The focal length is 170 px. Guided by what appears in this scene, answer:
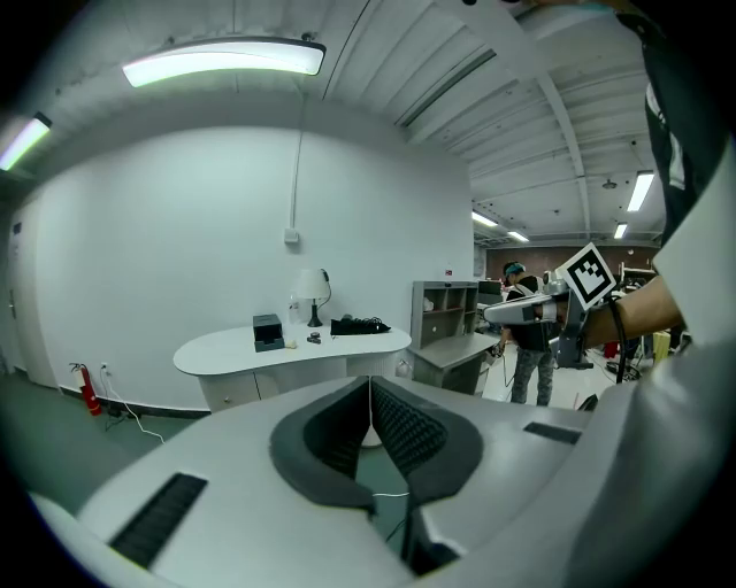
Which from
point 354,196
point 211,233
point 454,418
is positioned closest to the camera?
point 454,418

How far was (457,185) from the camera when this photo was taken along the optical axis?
5.460ft

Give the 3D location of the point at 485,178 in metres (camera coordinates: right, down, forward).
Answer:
(1.768, -1.706, 1.998)

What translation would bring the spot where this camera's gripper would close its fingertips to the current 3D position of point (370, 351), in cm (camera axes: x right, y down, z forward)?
(1.1, 20.8, 63.3)

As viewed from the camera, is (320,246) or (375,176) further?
(375,176)

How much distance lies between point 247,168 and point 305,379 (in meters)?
1.348

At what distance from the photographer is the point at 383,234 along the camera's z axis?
133.7cm

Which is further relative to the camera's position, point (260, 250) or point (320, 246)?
point (320, 246)

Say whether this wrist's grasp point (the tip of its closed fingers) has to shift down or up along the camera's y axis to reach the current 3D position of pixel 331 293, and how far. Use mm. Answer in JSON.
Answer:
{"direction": "up", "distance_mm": 51}

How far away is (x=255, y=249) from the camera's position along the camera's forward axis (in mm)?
975

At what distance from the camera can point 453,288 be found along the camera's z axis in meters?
1.670

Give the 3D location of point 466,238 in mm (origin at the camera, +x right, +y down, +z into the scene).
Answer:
(1146, -633, 1788)

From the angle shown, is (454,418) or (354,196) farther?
(354,196)

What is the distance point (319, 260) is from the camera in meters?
1.153

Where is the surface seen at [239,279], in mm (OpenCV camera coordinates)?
(-798, -85, 951)

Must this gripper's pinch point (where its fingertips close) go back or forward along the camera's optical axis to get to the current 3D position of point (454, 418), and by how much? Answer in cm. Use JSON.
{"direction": "back", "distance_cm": 5.2}

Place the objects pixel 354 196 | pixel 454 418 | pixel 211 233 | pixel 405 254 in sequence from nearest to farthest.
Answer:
pixel 454 418, pixel 211 233, pixel 354 196, pixel 405 254

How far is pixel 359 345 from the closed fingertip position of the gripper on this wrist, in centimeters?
73.2

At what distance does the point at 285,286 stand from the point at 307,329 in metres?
0.320

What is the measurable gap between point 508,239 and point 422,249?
4.296 m

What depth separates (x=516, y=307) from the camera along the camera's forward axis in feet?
0.648

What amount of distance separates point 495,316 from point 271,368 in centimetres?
70.9

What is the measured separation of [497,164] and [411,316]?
2.305 meters

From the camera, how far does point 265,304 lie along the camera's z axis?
1034 mm

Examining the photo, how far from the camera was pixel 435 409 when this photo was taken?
6.6 cm

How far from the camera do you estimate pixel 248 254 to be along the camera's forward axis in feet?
3.147
